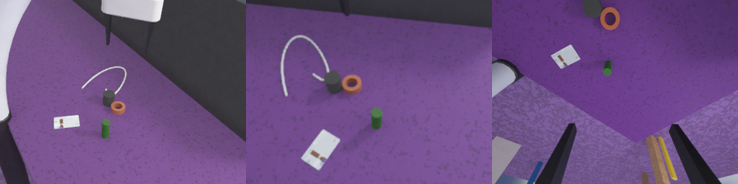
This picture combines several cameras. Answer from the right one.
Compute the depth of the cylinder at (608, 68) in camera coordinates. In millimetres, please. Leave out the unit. 352
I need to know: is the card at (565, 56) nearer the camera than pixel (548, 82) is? Yes
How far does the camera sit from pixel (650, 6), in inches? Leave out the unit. 12.6
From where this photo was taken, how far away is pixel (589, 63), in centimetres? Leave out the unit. 41.5
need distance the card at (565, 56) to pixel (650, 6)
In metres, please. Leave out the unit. 0.302
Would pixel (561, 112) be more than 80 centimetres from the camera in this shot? Yes
